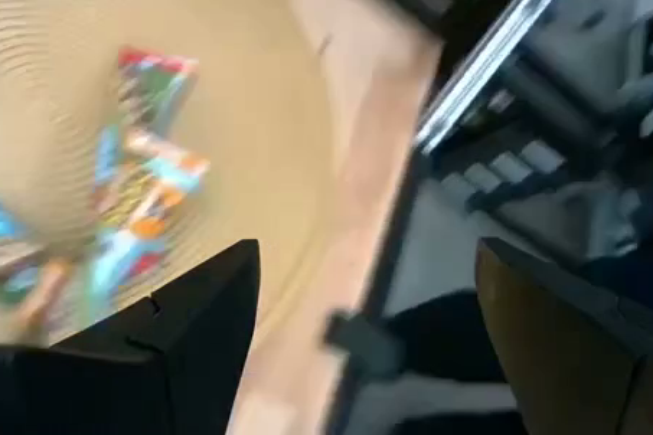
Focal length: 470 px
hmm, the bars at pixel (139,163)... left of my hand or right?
left
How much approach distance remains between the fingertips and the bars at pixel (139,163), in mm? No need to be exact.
about 126 millimeters
